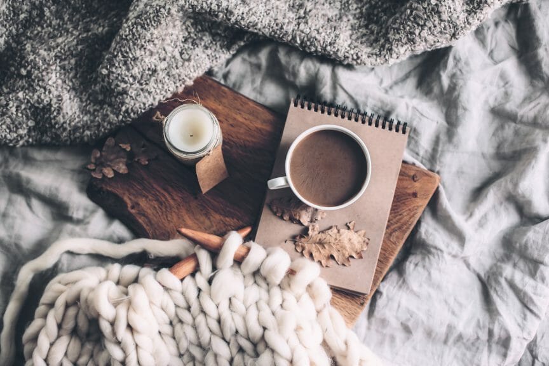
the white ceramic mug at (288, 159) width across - 0.12 m
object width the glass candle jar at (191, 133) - 0.07 m
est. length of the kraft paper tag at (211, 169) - 0.06 m
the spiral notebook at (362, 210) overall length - 0.21 m
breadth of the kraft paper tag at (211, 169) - 0.04 m
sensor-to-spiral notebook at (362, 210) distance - 0.78 m
